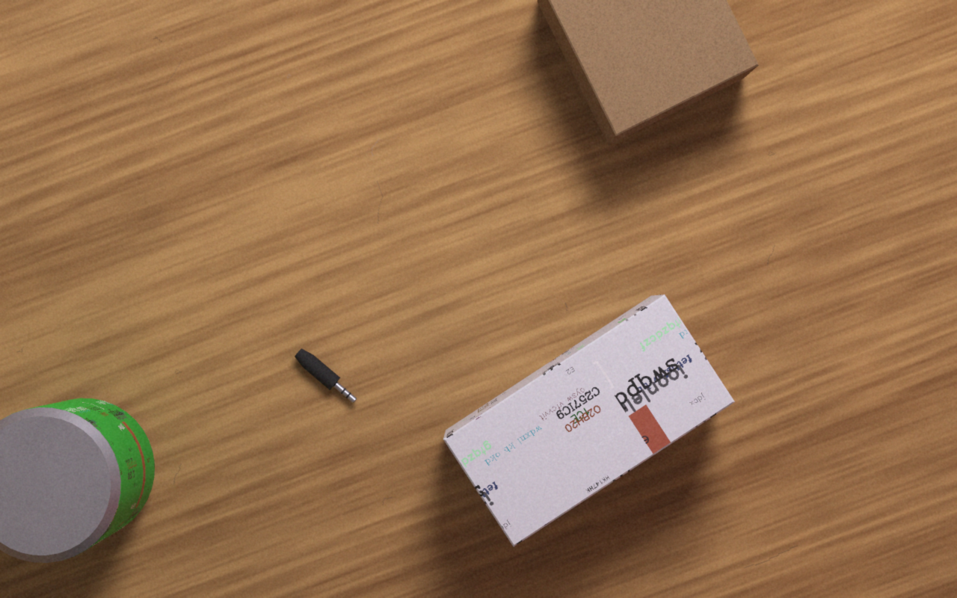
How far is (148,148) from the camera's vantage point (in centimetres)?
107.1

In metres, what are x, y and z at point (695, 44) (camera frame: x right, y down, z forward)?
(0.109, -0.127, 1.012)

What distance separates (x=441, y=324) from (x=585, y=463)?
126 millimetres

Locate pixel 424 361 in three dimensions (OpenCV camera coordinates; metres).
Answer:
(-0.029, 0.033, 1.070)

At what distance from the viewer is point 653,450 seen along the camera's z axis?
0.990m

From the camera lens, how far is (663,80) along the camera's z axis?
1.012m

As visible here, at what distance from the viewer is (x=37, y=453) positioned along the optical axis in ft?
3.148

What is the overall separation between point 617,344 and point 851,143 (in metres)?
0.184

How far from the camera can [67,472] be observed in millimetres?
960

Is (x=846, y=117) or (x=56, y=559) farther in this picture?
(x=846, y=117)

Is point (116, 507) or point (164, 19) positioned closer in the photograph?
point (116, 507)

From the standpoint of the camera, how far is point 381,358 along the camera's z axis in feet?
3.510

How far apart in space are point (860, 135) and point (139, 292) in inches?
15.35

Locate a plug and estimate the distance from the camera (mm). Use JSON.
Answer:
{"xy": [322, 373], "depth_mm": 1061}

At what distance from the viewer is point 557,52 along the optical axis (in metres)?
1.071

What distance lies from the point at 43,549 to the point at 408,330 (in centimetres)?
22.6

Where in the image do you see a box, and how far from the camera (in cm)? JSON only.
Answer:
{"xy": [587, 418], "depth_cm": 99.0}

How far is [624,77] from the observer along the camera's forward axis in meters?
1.012
